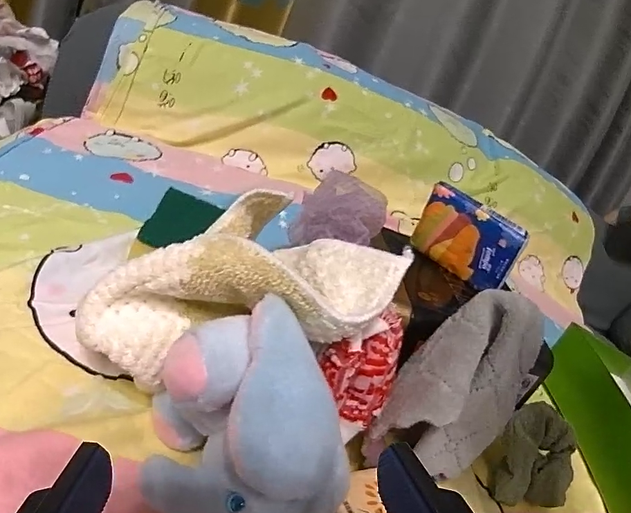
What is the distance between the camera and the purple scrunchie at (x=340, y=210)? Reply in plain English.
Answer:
I'd estimate 24.9 cm.
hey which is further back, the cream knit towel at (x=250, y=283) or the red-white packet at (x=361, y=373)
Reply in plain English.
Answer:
The red-white packet.
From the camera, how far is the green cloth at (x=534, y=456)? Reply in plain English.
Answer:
Somewhere near 25.1 cm.
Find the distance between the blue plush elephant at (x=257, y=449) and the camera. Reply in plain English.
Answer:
Looks like 12.3 cm.
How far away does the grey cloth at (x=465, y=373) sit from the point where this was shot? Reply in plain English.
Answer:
Estimated at 19.1 cm.
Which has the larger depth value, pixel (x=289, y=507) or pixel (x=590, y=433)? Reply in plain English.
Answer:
Pixel (x=590, y=433) is further away.
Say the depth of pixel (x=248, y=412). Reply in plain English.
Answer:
It's about 12.9 cm away.
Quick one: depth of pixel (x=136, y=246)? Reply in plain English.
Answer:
28.3 cm, roughly.
